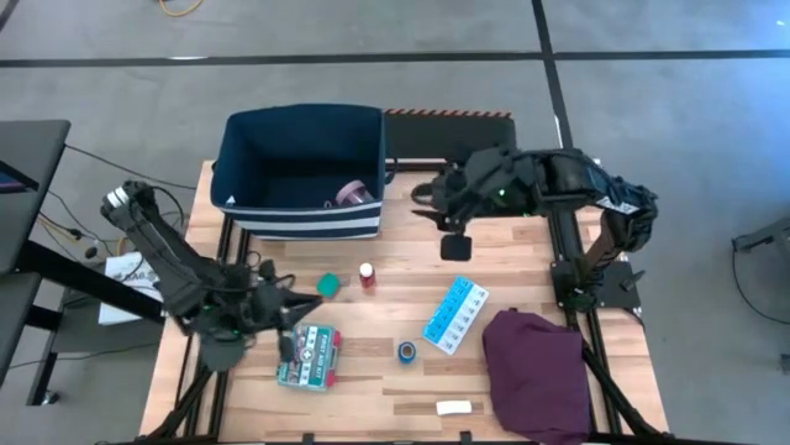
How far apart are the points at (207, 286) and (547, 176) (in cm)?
55.1
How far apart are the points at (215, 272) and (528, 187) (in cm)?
71.1
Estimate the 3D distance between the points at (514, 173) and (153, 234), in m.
0.584
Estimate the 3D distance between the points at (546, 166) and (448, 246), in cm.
17.5
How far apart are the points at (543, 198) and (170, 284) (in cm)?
58.1
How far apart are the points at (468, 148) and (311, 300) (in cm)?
40.0
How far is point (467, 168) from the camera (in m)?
0.636
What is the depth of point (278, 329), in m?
0.693
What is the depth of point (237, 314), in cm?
66.6
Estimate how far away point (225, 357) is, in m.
0.588
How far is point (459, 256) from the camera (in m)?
0.590
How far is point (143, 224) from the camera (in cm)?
66.1
